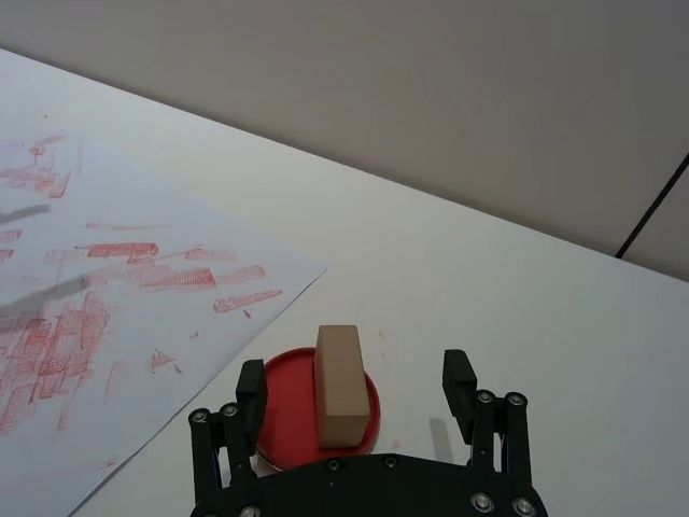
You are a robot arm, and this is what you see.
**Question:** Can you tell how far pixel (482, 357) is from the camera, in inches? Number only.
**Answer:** 10.2

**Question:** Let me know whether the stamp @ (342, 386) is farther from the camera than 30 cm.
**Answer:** No.

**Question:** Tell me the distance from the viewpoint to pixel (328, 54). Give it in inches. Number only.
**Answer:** 14.3

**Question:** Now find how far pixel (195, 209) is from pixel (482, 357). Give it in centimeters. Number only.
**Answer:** 22.9

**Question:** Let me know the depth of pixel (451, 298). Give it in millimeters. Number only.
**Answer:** 290

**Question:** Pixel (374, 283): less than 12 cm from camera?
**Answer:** No.

